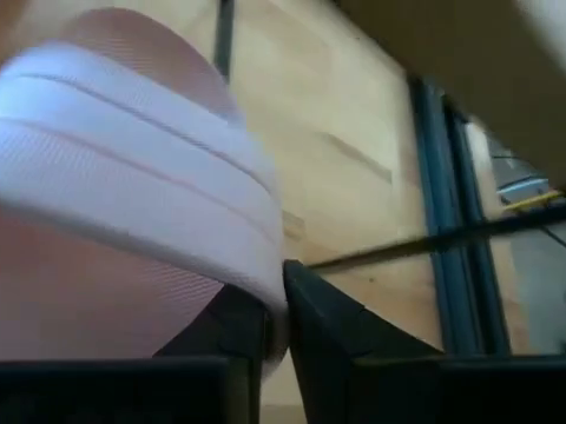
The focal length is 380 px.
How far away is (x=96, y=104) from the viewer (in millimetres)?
88

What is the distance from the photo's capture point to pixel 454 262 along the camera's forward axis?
0.321m

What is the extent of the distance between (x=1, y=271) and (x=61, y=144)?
0.059m

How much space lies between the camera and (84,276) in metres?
0.119

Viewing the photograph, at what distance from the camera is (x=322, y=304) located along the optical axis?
0.256 feet

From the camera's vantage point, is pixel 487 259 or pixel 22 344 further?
pixel 487 259

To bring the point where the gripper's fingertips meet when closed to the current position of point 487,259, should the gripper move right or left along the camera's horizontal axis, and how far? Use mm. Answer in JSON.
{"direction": "right", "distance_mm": 180}

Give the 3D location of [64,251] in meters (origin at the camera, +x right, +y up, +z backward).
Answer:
(-0.070, -0.013, -0.115)

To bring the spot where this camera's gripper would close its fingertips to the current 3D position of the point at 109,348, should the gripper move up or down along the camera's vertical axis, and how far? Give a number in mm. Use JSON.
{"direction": "down", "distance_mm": 26}

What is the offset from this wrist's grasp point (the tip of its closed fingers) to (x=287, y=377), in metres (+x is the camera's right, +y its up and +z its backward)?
(0.002, -0.064, -0.082)

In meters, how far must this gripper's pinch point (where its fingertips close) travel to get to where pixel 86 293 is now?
0.065

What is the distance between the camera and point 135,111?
0.092m

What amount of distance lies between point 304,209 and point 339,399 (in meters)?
0.176

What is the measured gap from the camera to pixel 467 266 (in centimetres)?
32.4

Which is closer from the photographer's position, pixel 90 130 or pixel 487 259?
pixel 90 130

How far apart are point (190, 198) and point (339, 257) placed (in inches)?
6.89

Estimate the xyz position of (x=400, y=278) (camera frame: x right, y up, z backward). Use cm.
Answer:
(8.5, -4.9, -29.1)

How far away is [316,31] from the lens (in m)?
0.319

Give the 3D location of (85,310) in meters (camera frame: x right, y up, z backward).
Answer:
(-0.064, -0.032, -0.119)

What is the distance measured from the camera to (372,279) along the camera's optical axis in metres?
0.265

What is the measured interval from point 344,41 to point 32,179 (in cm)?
33.2

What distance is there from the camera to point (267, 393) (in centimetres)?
18.0

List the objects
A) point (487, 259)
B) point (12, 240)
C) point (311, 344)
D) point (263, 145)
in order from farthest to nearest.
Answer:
point (487, 259) > point (263, 145) > point (12, 240) > point (311, 344)

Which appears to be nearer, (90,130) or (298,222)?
(90,130)

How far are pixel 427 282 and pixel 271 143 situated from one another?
0.175 meters

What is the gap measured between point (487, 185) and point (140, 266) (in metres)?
0.476

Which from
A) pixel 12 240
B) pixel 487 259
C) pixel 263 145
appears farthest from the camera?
pixel 487 259
